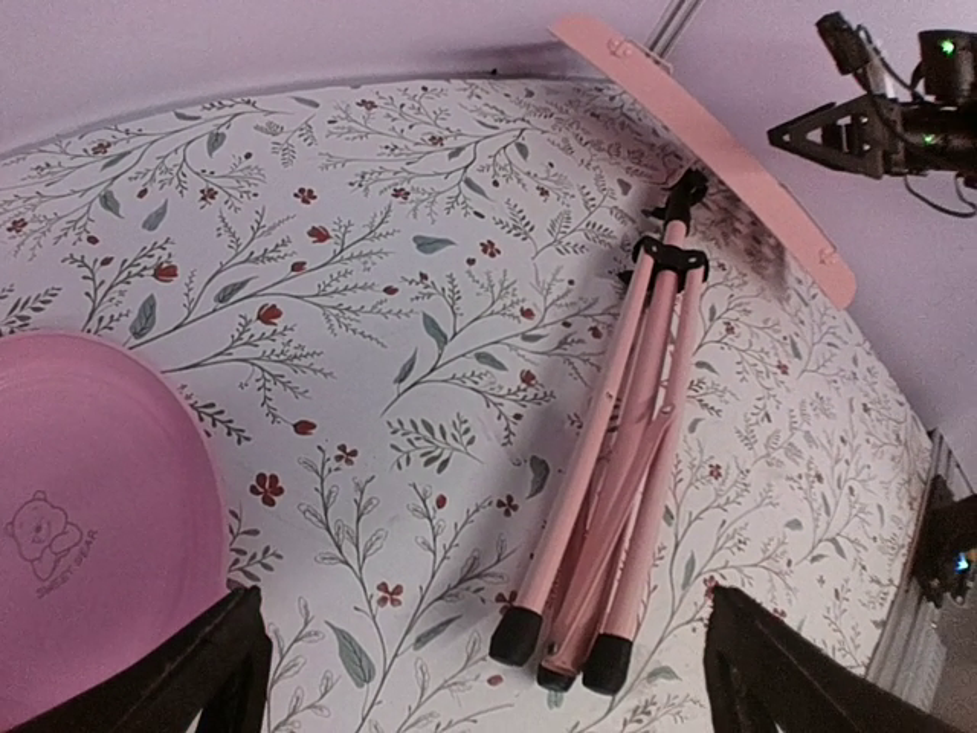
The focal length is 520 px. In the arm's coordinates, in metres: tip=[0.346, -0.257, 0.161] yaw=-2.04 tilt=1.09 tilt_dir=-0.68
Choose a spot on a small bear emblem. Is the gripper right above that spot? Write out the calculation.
Small bear emblem: pixel (46, 524)
Where the gripper would land: (362, 647)
Offset right in the picture ~ -0.162 m
Offset up in the picture ~ 0.025 m
Picture right, in the arm's axes = (cos(yaw), sin(yaw)) = (cos(-2.04), sin(-2.04)) = (-0.452, -0.892)
Picture up, in the arm's axes = (-sin(yaw), cos(yaw)) = (0.892, -0.452)
Move = offset right * picture right + offset up * picture up = -0.162 * (-0.452, -0.892) + 0.025 * (0.892, -0.452) = (0.096, 0.133) m
Target = tip + move = (0.346, -0.257) + (0.096, 0.133) = (0.442, -0.124) m
Distance to move = sqrt(0.096**2 + 0.133**2) = 0.164 m
Lined up (within 0.02 m)? 0.164 >= 0.02, so no
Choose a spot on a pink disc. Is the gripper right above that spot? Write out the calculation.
Pink disc: pixel (92, 521)
Where the gripper would land: (362, 647)
Offset right in the picture ~ -0.137 m
Offset up in the picture ~ 0.034 m
Picture right, in the arm's axes = (cos(yaw), sin(yaw)) = (cos(-2.04), sin(-2.04)) = (-0.452, -0.892)
Picture up, in the arm's axes = (-sin(yaw), cos(yaw)) = (0.892, -0.452)
Move = offset right * picture right + offset up * picture up = -0.137 * (-0.452, -0.892) + 0.034 * (0.892, -0.452) = (0.092, 0.107) m
Target = tip + move = (0.346, -0.257) + (0.092, 0.107) = (0.438, -0.150) m
Distance to move = sqrt(0.092**2 + 0.107**2) = 0.141 m
Lined up (within 0.02 m)? 0.141 >= 0.02, so no
